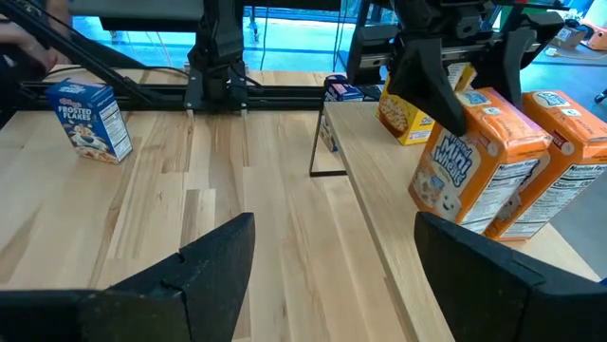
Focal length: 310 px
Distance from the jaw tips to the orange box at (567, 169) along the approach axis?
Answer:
~11.5 cm
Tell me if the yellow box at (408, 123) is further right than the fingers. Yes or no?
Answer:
Yes
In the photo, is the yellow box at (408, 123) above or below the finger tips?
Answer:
Above
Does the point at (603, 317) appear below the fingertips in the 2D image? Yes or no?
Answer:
Yes
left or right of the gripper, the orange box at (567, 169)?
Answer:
Right
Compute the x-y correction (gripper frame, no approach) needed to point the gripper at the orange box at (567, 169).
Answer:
18.0 cm right and 2.2 cm down
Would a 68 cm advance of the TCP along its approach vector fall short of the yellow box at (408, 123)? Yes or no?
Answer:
No
